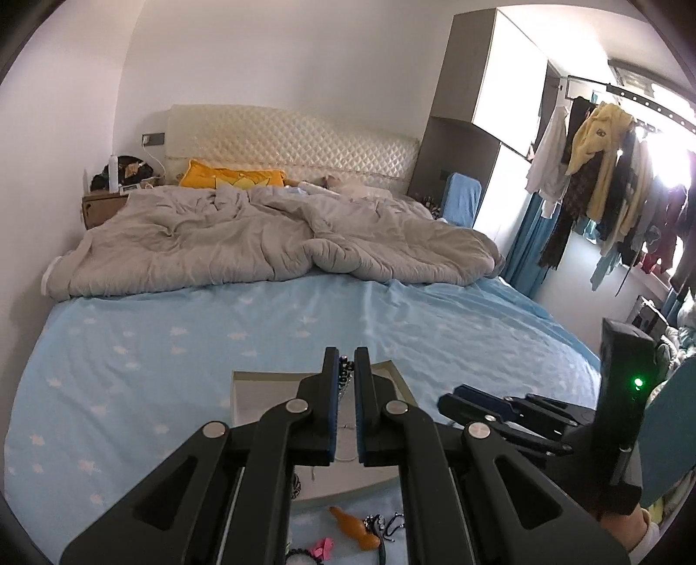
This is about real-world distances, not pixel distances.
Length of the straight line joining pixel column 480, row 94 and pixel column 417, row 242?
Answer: 118.9 centimeters.
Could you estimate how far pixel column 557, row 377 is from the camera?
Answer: 57.9 centimeters.
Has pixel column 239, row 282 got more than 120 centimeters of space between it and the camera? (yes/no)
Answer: No.
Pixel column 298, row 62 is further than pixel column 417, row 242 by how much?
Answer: 16.2 centimeters.
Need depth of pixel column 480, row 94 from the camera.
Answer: 120.6 centimeters.
